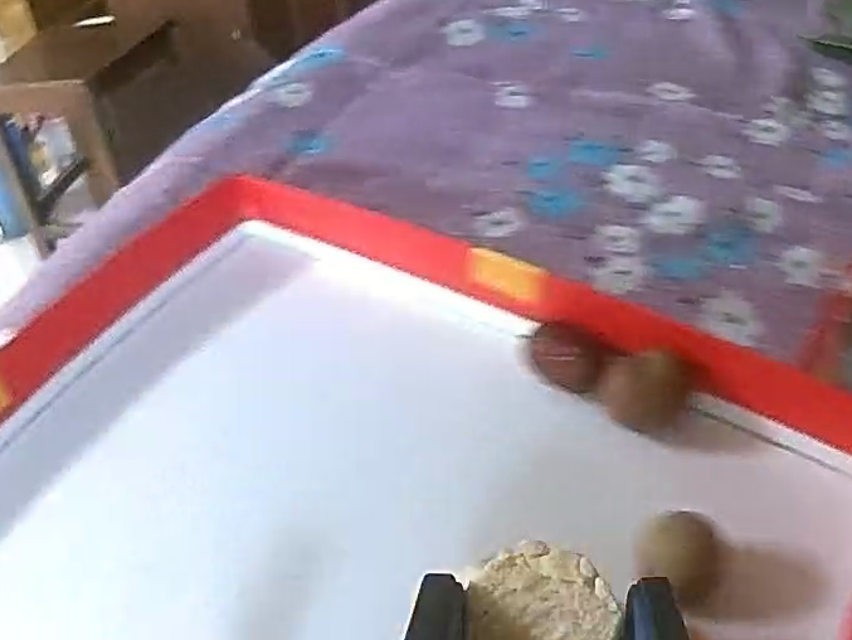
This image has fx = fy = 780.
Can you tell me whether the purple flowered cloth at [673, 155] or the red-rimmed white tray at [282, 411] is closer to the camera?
The red-rimmed white tray is nearer.
